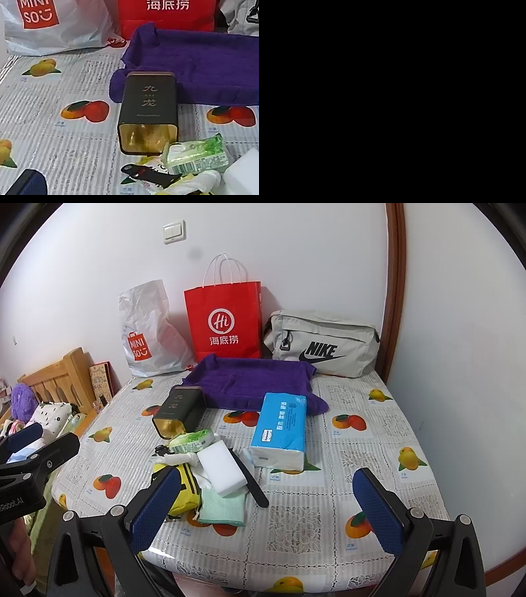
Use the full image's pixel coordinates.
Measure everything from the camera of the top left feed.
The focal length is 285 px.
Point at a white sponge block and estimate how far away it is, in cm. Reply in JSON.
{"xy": [255, 181], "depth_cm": 30.6}
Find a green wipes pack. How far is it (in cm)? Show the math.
Location: (195, 153)
Edges: (162, 164), (226, 152)
Apparent size = √((226 - 162)² + (164 - 152)²) = 65 px
Physical size ≈ 8.0 cm
Depth = focal length · physical size / apparent size = 285 · 8.0 / 65 = 35.1 cm
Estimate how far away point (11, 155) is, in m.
0.38
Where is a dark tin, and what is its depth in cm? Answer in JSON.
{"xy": [148, 114], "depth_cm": 37.5}
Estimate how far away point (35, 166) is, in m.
0.37
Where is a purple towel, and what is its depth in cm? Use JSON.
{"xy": [209, 65], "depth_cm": 58.8}
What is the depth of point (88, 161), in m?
0.39
